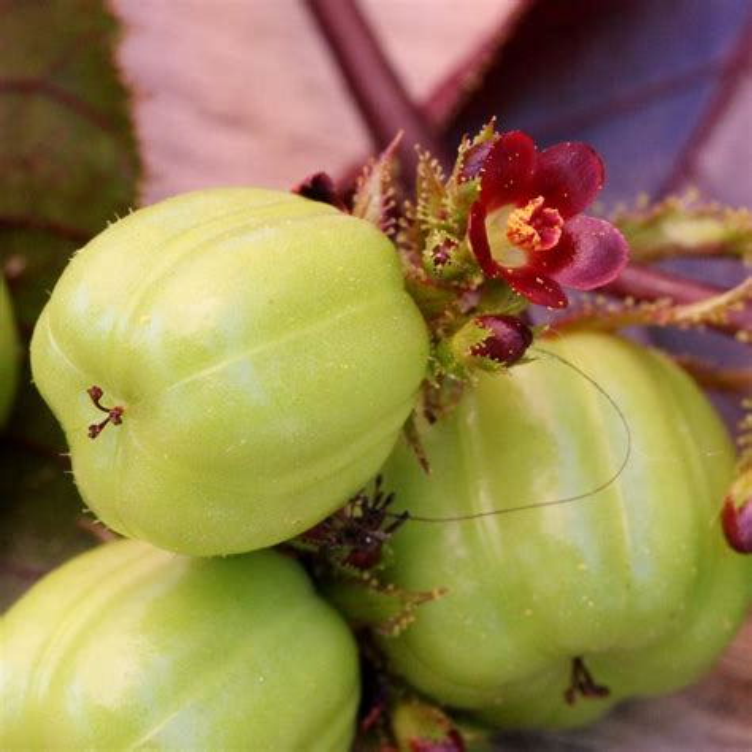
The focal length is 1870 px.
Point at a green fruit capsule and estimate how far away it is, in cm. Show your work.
Position in the image: (229, 367)
Opposite edges: (70, 446), (400, 281)
Size in the image = sqrt((400 - 70)^2 + (446 - 281)^2) = 369 px
Physical size ≈ 1.2 cm
Depth = focal length * physical size / size in the image = 1870 * 1.2 / 369 = 6.1 cm
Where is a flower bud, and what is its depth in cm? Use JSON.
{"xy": [492, 341], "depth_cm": 6.1}
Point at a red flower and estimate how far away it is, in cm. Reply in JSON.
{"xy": [541, 218], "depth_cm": 6.4}
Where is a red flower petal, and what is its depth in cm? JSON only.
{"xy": [586, 254], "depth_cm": 6.4}
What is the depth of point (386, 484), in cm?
6.9
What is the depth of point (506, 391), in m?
0.069
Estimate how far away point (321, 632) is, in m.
0.067
